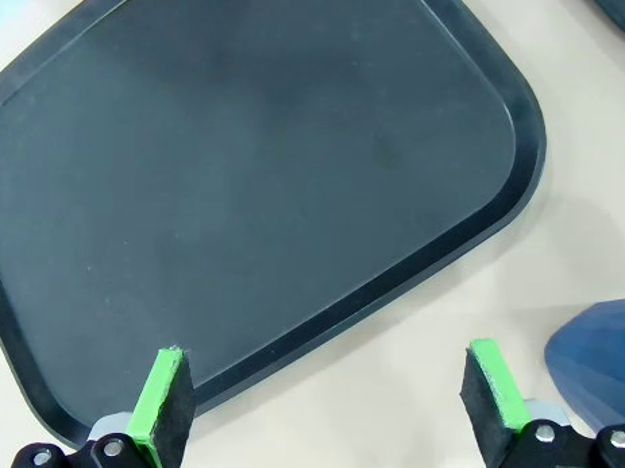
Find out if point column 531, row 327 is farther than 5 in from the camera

yes

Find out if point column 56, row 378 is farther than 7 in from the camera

yes

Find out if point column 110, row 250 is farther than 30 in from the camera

no

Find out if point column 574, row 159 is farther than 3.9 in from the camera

yes

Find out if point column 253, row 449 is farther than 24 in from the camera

no

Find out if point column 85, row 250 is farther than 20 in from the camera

no

